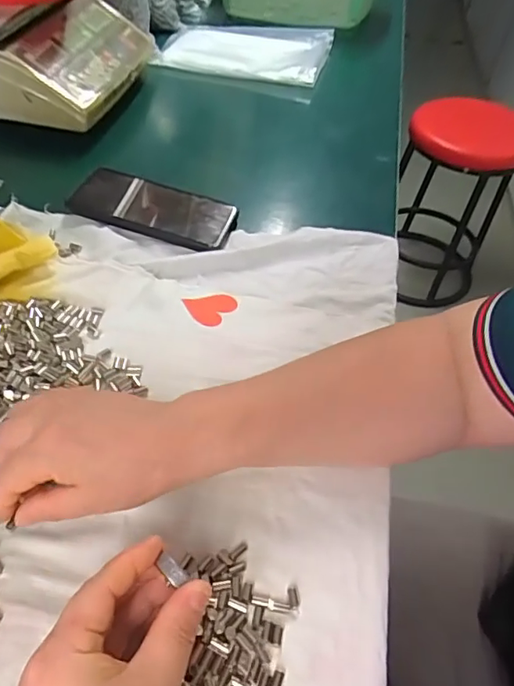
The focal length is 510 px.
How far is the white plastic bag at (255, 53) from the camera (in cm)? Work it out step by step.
Endpoints: (161, 49), (327, 59)
Actual size ≈ 26.6 cm
Size in the image = √((327 - 161)² + (59 - 49)²) = 166 px
Distance from the camera = focal length × actual size / size in the image = 510 × 26.6 / 166 = 81.7 cm
